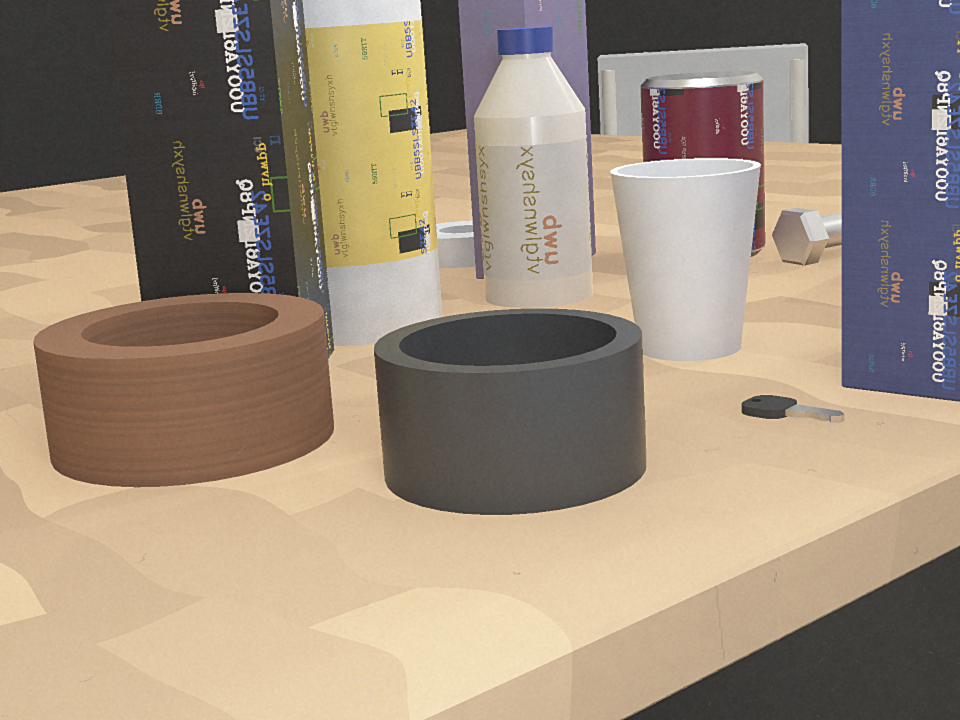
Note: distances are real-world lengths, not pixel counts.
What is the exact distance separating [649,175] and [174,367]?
265 mm

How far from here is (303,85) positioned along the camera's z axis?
643 millimetres

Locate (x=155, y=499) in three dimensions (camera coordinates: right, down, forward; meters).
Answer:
(-0.114, 0.049, 0.495)

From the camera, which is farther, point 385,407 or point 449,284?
point 449,284

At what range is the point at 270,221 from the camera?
0.600 metres

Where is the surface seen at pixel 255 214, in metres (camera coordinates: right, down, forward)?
(-0.096, -0.062, 0.600)

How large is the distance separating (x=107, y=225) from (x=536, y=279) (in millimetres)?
549

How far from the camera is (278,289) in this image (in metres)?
0.608

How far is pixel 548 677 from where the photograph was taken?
1.181 feet

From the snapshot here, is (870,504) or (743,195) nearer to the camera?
(870,504)

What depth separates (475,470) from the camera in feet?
1.496

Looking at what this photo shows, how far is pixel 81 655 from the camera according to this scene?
1.232ft

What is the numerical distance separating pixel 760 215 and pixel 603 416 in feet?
1.421

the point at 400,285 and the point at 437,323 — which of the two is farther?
the point at 400,285

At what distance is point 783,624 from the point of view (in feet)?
1.386

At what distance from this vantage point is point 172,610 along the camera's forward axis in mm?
401

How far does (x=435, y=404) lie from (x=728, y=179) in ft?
0.700
